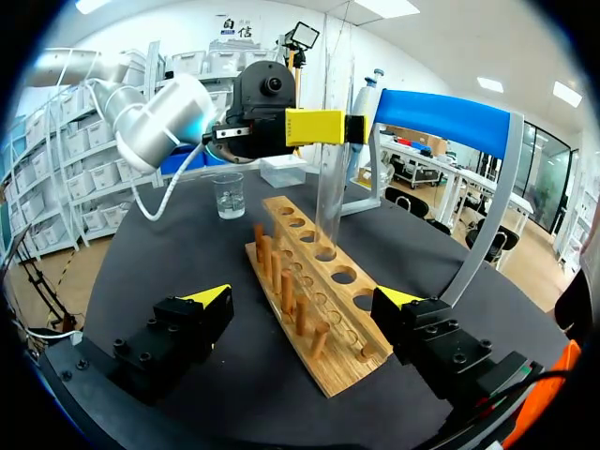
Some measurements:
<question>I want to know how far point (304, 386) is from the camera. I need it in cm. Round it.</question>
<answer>13 cm</answer>
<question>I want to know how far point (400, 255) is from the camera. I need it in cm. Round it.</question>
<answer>31 cm</answer>
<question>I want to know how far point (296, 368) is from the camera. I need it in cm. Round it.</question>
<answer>15 cm</answer>
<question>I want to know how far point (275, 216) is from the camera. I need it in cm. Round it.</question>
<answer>24 cm</answer>
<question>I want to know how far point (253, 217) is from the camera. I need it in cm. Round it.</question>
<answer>40 cm</answer>
